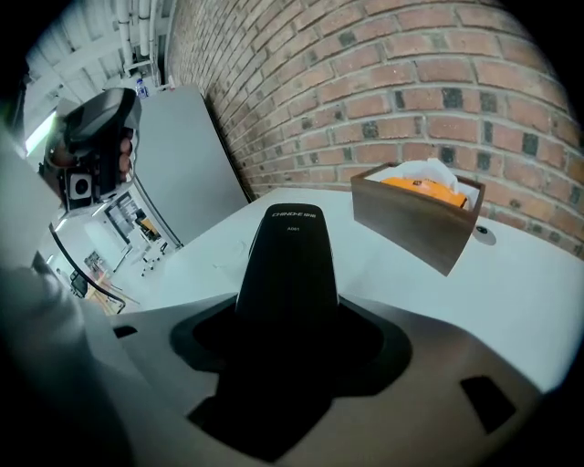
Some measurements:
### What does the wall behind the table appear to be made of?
Reddish-brown bricks.

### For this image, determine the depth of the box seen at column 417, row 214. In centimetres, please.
approximately 14.2 centimeters

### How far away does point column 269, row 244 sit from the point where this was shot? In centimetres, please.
approximately 10.7 centimeters

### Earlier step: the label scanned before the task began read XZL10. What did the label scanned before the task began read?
The label read XZL10.

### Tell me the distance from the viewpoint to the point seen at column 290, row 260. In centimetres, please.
approximately 10.1 centimeters

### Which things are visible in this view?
A brown box holding an orange item, a white table, a brick wall, a tall grey panel and black gripper parts are visible.

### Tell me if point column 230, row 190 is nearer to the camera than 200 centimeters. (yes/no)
yes

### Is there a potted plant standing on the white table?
No, there is not.

